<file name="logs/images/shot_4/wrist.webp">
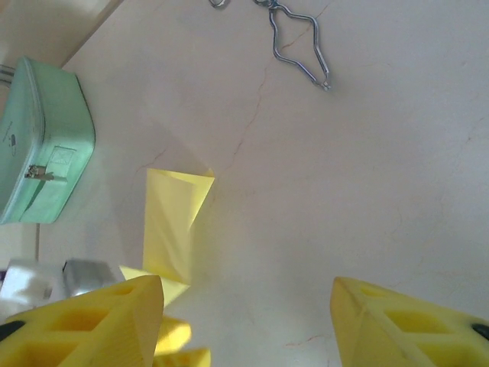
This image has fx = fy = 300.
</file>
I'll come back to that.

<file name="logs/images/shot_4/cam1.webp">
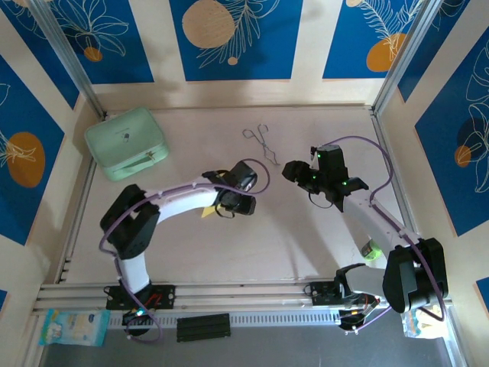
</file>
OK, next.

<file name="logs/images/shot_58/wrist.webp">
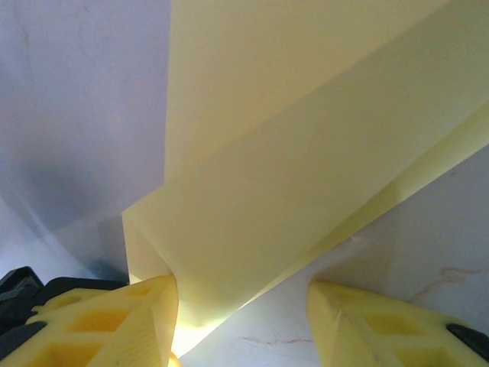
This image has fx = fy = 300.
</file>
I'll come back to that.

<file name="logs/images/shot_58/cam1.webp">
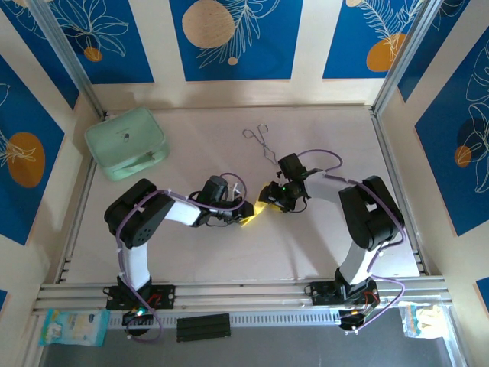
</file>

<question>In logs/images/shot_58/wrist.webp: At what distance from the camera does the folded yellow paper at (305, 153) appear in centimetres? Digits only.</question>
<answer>7.3</answer>
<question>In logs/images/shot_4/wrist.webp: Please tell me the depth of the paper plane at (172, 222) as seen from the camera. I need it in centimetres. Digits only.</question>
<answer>34.0</answer>
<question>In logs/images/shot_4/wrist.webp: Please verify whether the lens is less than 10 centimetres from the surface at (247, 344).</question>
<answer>No</answer>
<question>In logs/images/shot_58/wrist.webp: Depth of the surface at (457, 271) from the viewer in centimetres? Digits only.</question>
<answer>6.5</answer>
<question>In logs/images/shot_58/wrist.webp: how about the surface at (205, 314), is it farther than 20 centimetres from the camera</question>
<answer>No</answer>
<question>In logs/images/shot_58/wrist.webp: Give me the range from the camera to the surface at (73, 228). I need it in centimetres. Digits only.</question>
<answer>16.7</answer>
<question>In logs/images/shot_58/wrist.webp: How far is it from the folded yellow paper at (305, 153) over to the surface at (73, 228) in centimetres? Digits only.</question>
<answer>14.8</answer>
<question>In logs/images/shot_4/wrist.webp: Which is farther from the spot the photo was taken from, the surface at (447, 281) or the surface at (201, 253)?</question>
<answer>surface at (201, 253)</answer>
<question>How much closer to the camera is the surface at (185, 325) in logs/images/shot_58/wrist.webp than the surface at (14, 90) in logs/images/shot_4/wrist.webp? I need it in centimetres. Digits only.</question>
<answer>42.4</answer>
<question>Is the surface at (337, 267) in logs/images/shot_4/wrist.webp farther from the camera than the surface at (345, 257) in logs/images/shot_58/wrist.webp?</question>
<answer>Yes</answer>
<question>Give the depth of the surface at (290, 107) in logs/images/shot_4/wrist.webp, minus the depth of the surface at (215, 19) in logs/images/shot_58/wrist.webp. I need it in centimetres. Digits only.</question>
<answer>18.9</answer>
